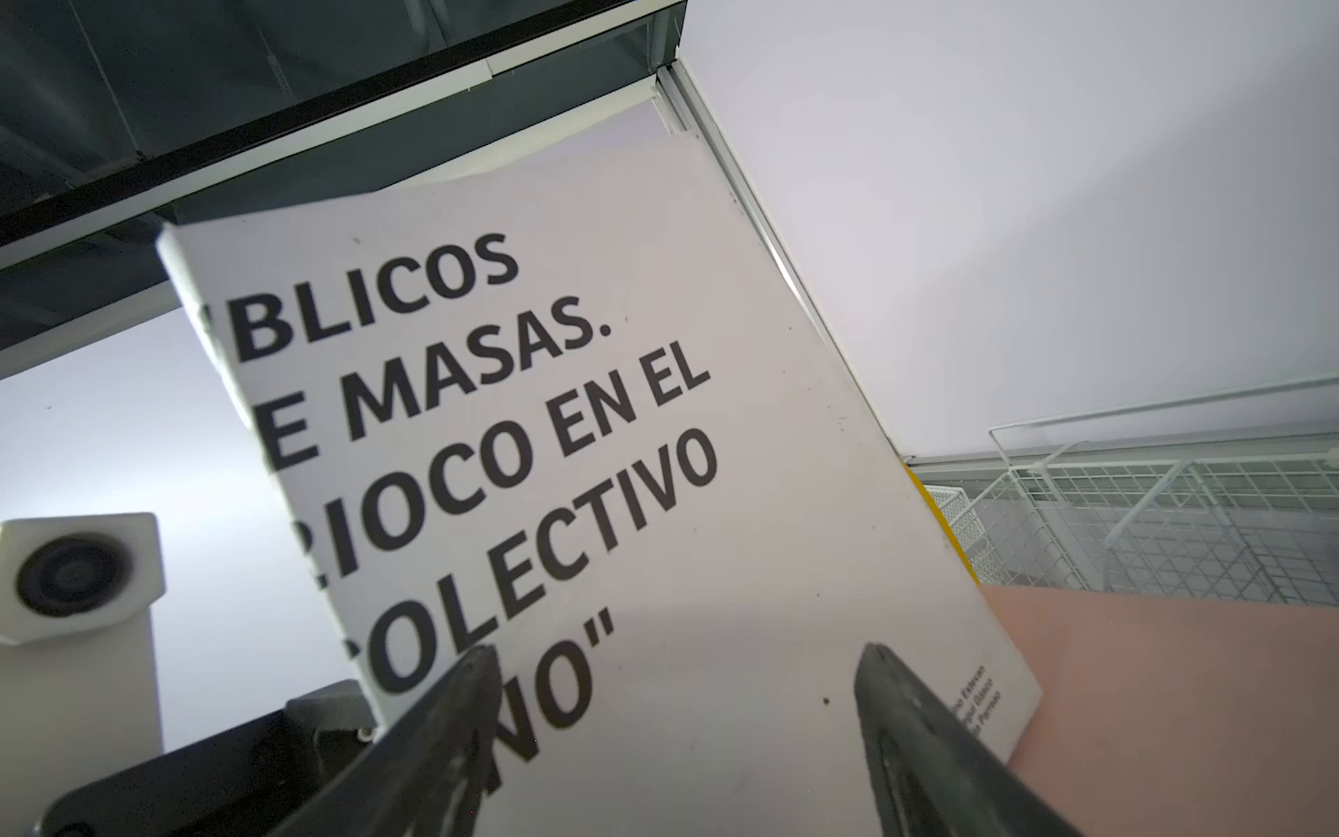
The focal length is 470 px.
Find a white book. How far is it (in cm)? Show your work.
Pixel: (574, 448)
Edges: (344, 641), (827, 346)
Span in pixels = √((827 - 344)² + (641 - 346)²) = 566 px
Actual span ≈ 14.9 cm
Distance = focal length × actual span / span in pixels = 470 × 14.9 / 566 = 12.4 cm
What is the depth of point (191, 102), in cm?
185.1
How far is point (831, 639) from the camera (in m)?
0.129
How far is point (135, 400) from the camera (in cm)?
49.3
